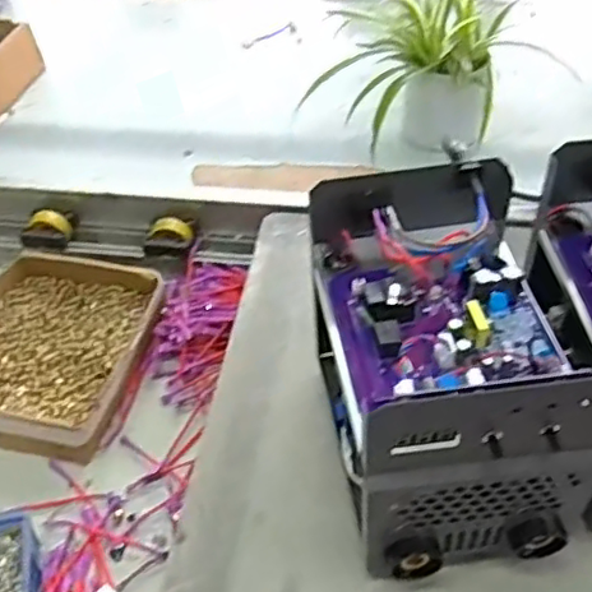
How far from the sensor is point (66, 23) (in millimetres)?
1142

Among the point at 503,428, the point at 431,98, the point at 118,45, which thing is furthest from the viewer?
the point at 118,45

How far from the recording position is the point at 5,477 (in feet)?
2.249

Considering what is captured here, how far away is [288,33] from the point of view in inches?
43.34

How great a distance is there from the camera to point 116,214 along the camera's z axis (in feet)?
2.876

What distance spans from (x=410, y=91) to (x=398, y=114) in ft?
0.159

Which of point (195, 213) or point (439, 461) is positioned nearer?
point (439, 461)

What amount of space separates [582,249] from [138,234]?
51.6 cm

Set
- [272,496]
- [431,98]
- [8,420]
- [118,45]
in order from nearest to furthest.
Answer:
[272,496], [8,420], [431,98], [118,45]

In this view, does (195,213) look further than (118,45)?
No

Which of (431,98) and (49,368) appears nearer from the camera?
(49,368)

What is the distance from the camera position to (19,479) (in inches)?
26.90

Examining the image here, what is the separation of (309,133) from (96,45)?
425 millimetres

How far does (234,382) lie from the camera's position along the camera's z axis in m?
0.649

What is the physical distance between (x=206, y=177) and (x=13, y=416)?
0.347 metres

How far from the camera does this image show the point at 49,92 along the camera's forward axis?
3.367 feet

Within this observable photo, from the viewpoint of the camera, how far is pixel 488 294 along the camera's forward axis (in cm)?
49.8

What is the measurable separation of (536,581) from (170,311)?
1.465 ft

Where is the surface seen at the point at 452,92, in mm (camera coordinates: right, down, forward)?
(169, -219, 810)

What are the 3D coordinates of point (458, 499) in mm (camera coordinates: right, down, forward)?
(103, 129, 461)

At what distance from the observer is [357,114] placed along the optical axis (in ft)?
2.769

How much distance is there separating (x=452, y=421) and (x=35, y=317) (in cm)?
52.1

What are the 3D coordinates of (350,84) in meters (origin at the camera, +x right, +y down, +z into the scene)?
(0.062, -0.239, 0.854)
